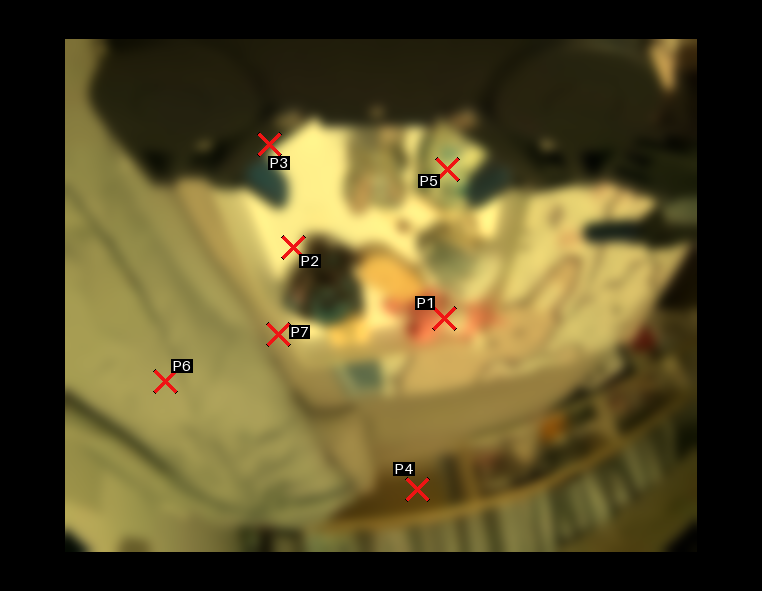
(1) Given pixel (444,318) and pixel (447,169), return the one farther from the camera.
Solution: Pixel (444,318), by depth.
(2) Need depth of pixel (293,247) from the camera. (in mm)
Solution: I'd estimate 299 millimeters.
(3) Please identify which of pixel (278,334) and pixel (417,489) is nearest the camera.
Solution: Pixel (278,334) is closer to the camera.
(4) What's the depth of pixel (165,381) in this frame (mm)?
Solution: Depth: 282 millimeters.
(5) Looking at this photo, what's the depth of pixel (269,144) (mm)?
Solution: The depth is 63 millimeters.
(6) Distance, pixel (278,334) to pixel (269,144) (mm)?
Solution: They're about 411 millimeters apart.
